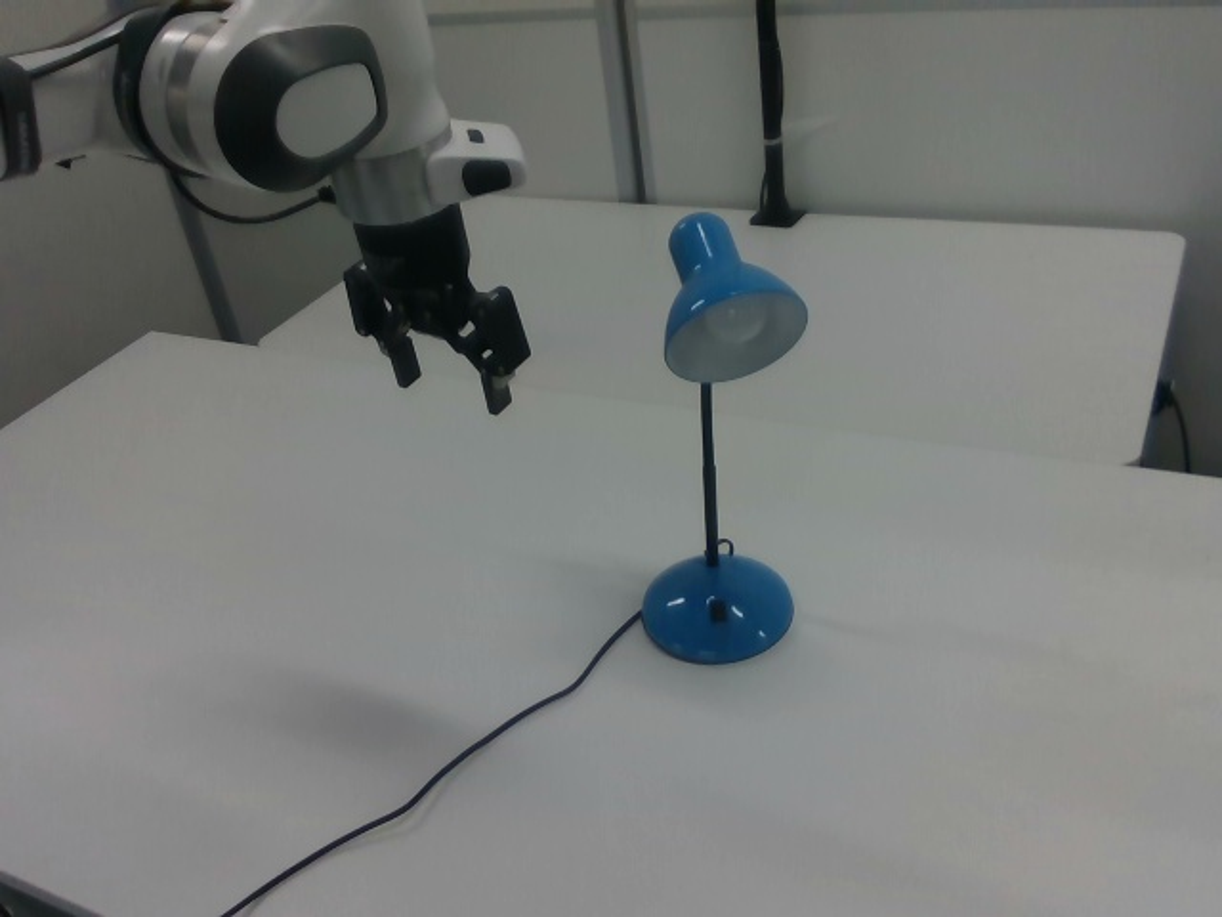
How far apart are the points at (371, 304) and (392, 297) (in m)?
0.039
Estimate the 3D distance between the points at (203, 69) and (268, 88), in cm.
4.0
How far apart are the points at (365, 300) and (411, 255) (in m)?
0.106
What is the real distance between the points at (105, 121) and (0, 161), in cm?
7.4
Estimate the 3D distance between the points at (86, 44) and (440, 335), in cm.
29.3
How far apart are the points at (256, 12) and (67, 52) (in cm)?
12.2
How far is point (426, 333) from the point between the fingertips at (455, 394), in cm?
6.4
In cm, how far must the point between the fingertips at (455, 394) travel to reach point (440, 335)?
6.7
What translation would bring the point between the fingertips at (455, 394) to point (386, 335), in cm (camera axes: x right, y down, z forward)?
-5.0, -4.4, -1.8
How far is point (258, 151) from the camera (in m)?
0.653
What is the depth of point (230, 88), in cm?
63.6
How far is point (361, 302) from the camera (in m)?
0.882
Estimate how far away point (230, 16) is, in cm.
66.4
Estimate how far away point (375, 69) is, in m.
0.691
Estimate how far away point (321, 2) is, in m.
0.667
